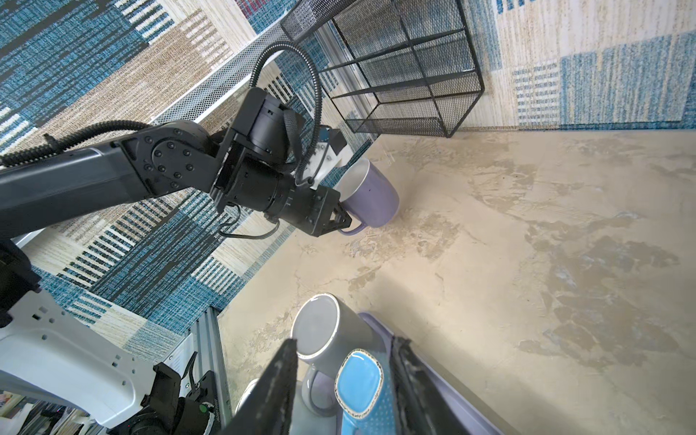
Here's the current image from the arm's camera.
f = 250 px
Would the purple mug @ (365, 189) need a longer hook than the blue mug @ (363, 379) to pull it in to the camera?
yes
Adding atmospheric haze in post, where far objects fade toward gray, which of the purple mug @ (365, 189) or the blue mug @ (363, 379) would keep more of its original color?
the blue mug
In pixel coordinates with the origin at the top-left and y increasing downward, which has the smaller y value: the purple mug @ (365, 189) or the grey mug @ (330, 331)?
the purple mug
